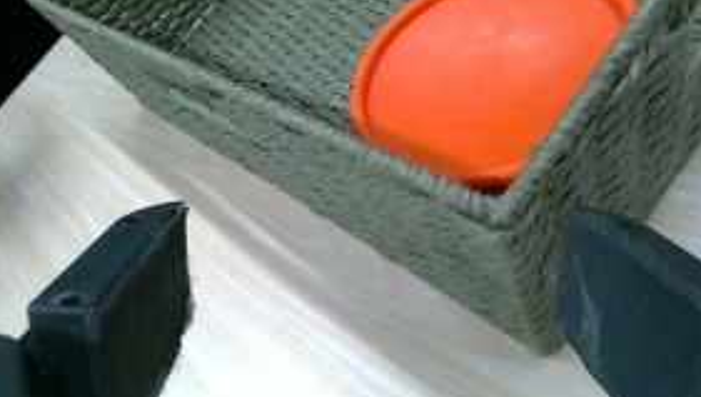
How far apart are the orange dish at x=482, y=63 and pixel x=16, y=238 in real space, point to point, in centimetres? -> Somewhere around 40.3 centimetres.
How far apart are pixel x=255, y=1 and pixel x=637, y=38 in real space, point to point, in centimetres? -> Somewhere around 35.6 centimetres.
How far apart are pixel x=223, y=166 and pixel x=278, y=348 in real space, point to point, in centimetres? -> Somewhere around 14.3 centimetres.
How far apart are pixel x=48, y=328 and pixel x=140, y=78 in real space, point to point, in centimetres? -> Somewhere around 29.5 centimetres.
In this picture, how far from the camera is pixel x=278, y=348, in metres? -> I'd estimate 0.283 metres.
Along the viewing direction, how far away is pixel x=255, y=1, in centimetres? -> That's 44.3 centimetres.
